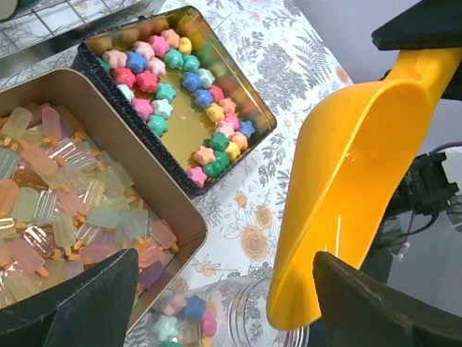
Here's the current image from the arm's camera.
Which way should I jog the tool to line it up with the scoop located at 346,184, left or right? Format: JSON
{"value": "right"}

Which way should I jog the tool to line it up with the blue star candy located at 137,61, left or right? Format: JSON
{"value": "left"}

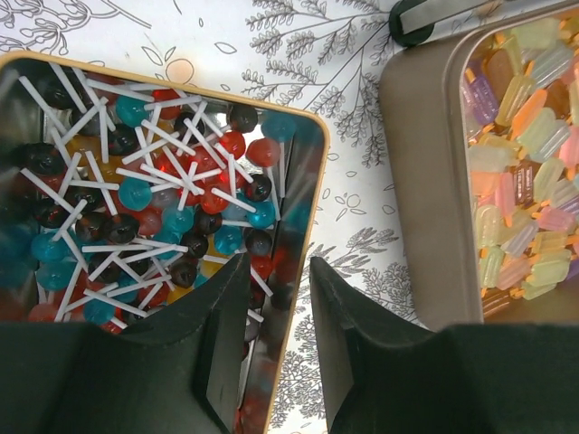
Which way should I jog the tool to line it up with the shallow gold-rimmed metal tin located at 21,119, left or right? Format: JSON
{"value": "left"}

